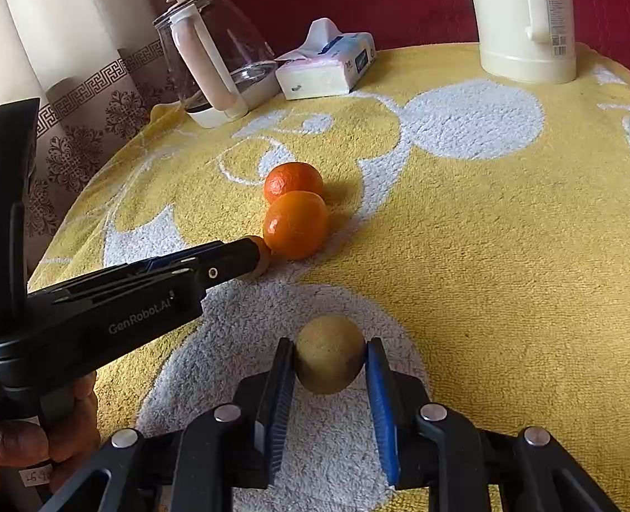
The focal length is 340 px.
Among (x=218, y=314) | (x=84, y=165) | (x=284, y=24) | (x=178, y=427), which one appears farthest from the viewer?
(x=284, y=24)

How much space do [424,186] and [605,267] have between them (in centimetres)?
12.7

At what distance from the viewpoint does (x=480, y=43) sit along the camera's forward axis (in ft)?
1.050

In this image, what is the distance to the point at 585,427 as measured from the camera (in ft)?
0.295

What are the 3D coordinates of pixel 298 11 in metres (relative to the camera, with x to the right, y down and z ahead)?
(-0.054, -0.695, 0.790)

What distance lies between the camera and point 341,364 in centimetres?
10.9

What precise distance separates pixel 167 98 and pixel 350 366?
3.184 feet

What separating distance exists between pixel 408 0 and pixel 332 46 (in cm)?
51.7

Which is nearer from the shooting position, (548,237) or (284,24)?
(548,237)

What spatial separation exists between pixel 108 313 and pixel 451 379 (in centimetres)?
13.2

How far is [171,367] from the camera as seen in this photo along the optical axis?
0.588 ft

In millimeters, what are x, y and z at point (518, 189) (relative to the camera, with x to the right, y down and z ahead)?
(128, -43, 186)

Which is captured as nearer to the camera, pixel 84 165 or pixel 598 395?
pixel 598 395

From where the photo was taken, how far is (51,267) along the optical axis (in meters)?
0.334

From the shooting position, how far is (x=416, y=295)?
163 mm

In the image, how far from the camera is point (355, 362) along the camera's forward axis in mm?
111

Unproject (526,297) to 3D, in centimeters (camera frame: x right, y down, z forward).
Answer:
(10.0, 1.9, 13.9)

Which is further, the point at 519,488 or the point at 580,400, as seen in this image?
the point at 580,400

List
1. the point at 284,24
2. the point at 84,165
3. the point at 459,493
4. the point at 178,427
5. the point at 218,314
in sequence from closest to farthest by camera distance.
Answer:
1. the point at 459,493
2. the point at 178,427
3. the point at 218,314
4. the point at 84,165
5. the point at 284,24

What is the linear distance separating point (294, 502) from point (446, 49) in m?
0.510

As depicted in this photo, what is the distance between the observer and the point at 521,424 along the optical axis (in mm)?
103

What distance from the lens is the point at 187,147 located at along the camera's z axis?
1.319 ft

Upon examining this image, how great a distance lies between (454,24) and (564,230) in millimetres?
775
